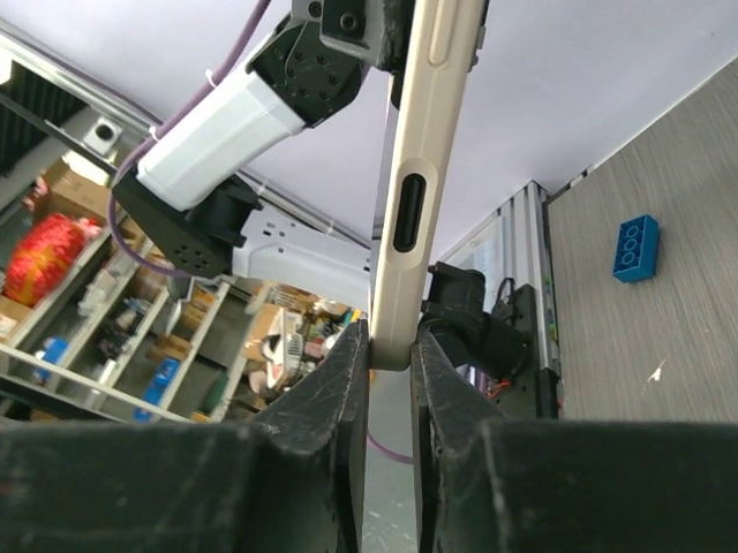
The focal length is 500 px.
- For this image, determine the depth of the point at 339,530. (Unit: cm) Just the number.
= 6.9
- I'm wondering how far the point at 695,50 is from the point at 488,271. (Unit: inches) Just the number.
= 14.9
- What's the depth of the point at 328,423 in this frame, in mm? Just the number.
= 76
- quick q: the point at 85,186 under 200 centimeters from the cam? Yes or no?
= No
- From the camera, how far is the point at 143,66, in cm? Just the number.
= 74.2
